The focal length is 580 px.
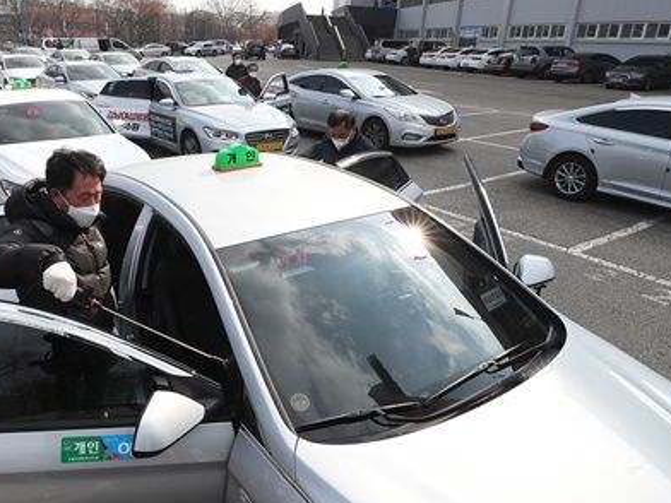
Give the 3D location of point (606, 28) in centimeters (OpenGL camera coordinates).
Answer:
(1613, 1325, -3523)

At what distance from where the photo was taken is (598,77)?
1175 inches

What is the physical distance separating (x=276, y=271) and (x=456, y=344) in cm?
77

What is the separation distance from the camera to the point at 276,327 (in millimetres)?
2092

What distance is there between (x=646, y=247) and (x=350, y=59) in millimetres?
48890

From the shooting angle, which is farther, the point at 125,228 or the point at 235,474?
the point at 125,228

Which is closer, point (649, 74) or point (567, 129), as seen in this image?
point (567, 129)

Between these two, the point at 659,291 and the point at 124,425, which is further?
the point at 659,291

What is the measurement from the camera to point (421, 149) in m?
12.0

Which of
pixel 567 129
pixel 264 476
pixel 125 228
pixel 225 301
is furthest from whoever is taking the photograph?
pixel 567 129

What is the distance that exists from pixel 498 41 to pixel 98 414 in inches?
1818

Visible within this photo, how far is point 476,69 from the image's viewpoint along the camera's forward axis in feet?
117

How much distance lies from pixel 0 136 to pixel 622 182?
8097 millimetres

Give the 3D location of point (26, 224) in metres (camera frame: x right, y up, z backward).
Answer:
(-1.38, 0.12, -2.59)

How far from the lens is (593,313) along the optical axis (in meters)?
5.08

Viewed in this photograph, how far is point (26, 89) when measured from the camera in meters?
8.39

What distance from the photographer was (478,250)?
2.85 m

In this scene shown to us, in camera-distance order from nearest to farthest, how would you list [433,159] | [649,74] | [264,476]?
[264,476] < [433,159] < [649,74]

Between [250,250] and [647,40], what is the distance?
1457 inches

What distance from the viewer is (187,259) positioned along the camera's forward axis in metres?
2.41

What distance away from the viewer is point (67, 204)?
8.65ft

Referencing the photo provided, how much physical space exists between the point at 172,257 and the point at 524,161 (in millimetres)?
7642

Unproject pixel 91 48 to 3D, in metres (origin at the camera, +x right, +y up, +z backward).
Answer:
(-19.32, 16.00, -46.52)
